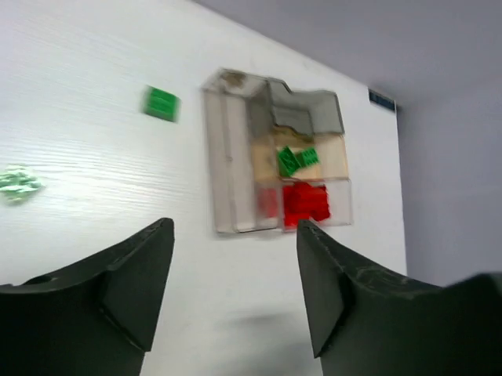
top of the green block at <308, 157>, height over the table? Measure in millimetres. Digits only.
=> 24
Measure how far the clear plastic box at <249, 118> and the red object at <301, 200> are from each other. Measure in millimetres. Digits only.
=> 160
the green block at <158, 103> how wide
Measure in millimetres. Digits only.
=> 43
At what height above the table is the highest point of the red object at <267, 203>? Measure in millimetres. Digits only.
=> 50
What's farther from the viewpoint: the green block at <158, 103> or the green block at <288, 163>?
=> green block at <288, 163>
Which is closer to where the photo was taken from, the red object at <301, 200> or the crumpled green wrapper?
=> crumpled green wrapper
